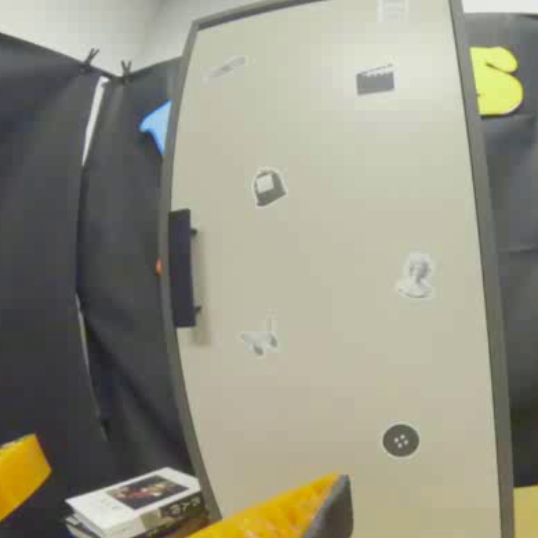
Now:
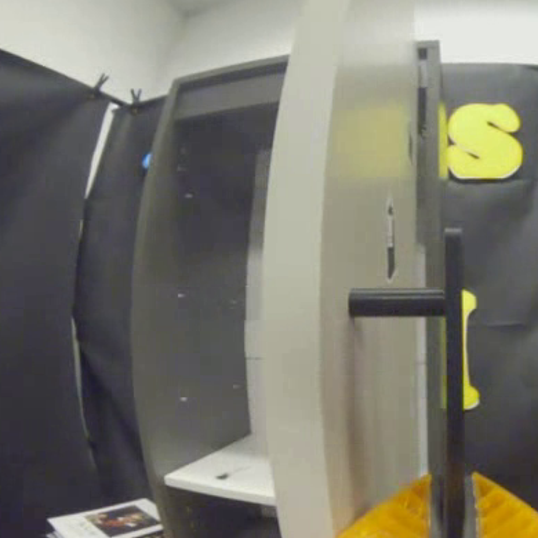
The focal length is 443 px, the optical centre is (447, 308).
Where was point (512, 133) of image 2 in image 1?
[510, 72]
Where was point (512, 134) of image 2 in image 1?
[510, 74]
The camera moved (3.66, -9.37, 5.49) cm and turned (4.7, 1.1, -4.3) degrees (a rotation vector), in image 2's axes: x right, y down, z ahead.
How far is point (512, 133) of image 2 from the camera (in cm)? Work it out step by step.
Match in image 1: (510, 72)
Lens distortion: too large to triangulate
Depth ≈ 98.9 cm
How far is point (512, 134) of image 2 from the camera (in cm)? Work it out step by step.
Match in image 1: (510, 74)
Lens distortion: too large to triangulate
Depth ≈ 98.9 cm
